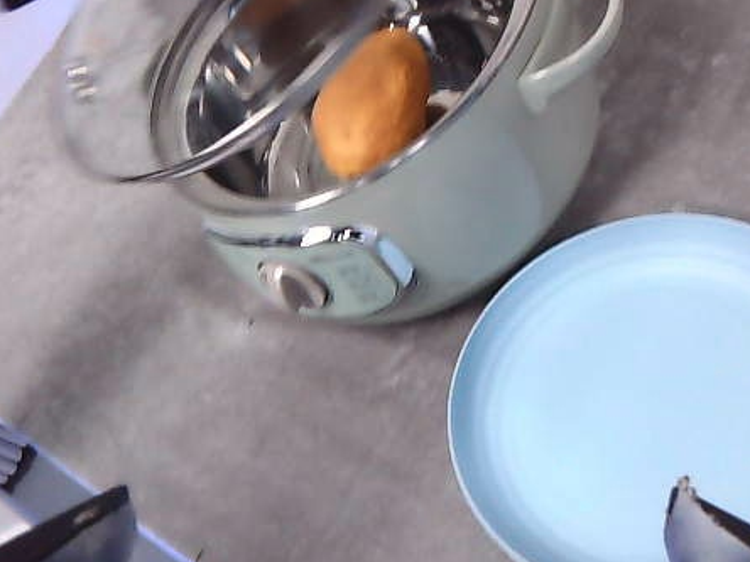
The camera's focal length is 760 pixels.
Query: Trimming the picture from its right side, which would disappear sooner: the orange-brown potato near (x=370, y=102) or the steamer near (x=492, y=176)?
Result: the steamer
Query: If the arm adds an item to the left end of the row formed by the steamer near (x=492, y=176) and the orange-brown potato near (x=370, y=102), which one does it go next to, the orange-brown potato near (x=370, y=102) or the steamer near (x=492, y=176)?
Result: the orange-brown potato
